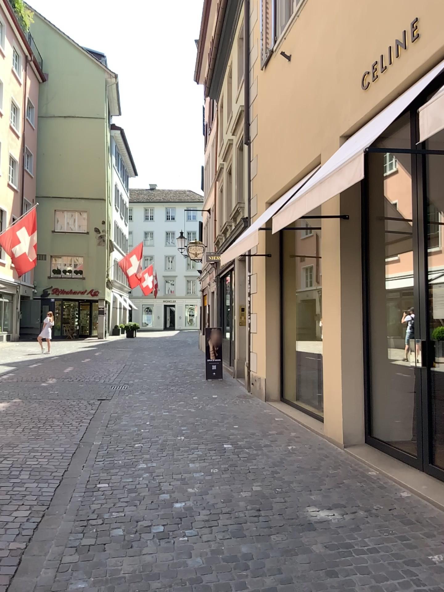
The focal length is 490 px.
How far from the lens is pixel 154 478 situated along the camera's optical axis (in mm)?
4449

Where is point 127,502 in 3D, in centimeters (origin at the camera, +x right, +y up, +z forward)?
(-76, -166, 394)

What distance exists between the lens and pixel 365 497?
3938 millimetres

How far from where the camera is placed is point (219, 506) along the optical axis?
3812 mm

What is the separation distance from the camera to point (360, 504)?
12.5 feet

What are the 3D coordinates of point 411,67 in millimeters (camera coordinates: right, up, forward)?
(1598, 1924, 4180)

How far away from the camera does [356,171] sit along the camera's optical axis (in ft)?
12.1

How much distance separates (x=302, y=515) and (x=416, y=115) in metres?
2.80

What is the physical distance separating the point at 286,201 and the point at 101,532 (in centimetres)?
318

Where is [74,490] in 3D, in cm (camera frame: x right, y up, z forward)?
(-127, -167, 420)

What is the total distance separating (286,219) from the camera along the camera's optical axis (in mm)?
4637

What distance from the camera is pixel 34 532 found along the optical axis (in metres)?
3.45

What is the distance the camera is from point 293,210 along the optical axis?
4512 millimetres

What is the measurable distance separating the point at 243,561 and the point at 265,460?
6.42 ft

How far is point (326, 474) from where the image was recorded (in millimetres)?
4492
